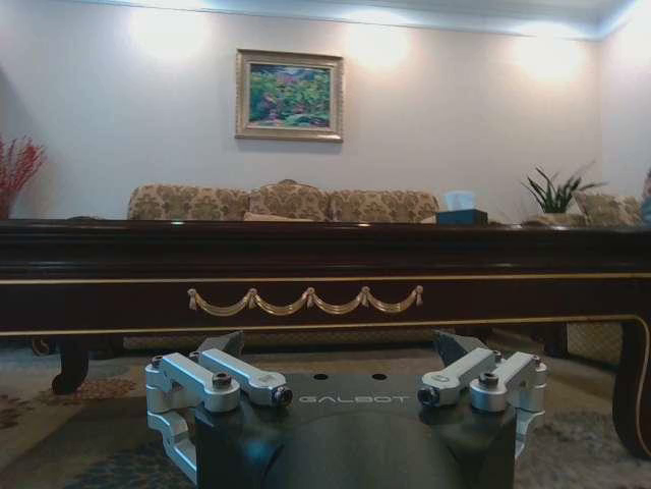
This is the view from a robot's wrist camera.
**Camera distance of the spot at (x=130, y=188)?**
111.8 inches, roughly.

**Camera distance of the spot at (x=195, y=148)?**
115.1 inches, roughly.

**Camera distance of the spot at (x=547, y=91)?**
131.8 inches, roughly.

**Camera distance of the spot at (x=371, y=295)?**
31.5 inches, roughly.

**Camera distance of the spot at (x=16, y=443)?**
39.1 inches, roughly.

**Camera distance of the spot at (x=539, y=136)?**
130.4 inches, roughly.

